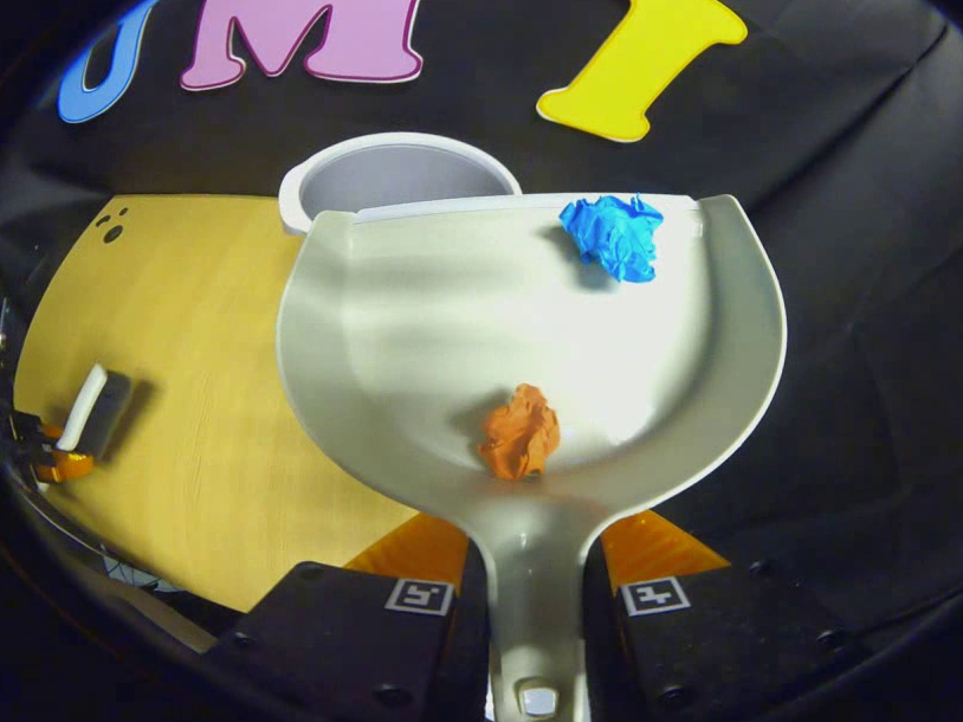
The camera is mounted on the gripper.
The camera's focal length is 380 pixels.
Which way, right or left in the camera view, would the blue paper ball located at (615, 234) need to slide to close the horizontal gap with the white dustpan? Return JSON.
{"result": "left"}
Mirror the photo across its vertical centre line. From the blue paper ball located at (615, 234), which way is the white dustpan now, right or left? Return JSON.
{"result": "right"}
